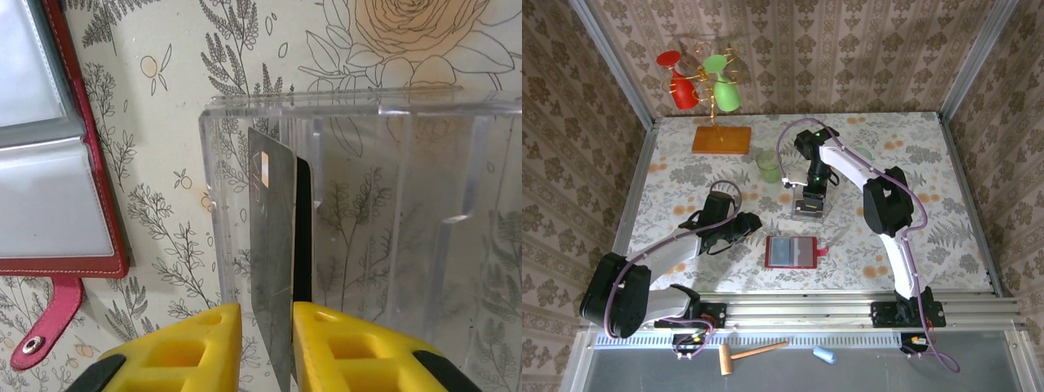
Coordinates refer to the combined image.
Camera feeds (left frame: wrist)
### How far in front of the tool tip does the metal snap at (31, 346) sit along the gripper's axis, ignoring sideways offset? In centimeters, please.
Still 4.8 centimeters.

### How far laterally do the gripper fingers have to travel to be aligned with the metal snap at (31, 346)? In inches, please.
Close to 4.8 inches left.

